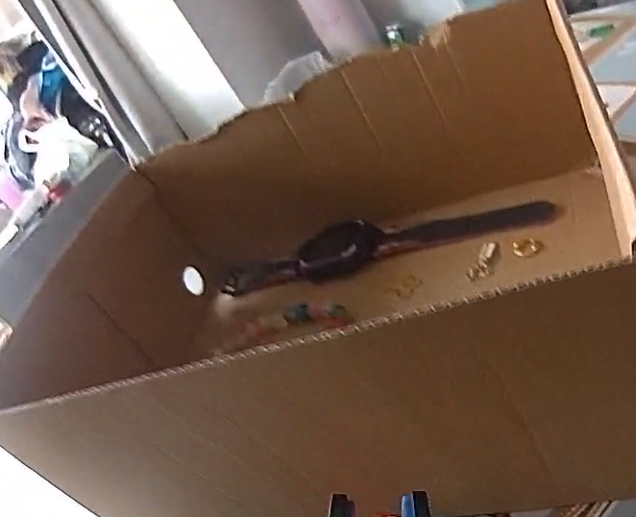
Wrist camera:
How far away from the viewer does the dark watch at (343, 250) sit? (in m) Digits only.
0.355

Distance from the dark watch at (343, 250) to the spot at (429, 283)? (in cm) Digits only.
6.4

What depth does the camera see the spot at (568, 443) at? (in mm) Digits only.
153

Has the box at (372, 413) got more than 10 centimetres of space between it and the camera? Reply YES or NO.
YES.

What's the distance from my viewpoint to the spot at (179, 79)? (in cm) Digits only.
186.3

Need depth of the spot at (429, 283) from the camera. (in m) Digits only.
0.313

